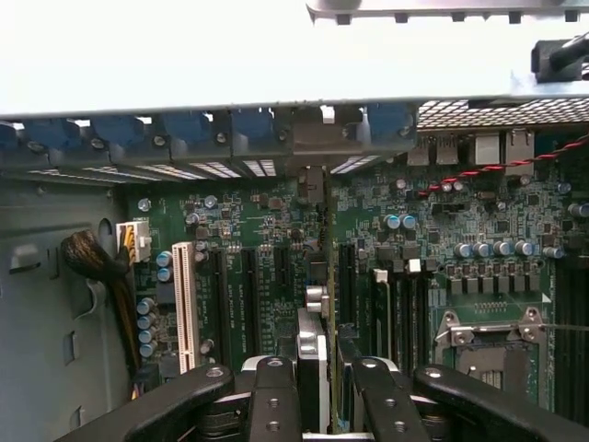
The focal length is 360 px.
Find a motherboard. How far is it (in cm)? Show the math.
Location: (436, 255)
Edge pixels: (151, 244), (555, 275)
Size in pixels = sqrt((555 - 151)^2 + (275 - 244)^2) = 405 px
Actual size: about 26.4 cm
Depth = focal length * actual size / size in pixels = 360 * 26.4 / 405 = 23.5 cm
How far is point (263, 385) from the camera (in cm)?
9.4
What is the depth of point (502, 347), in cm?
23.7
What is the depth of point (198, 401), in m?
0.09
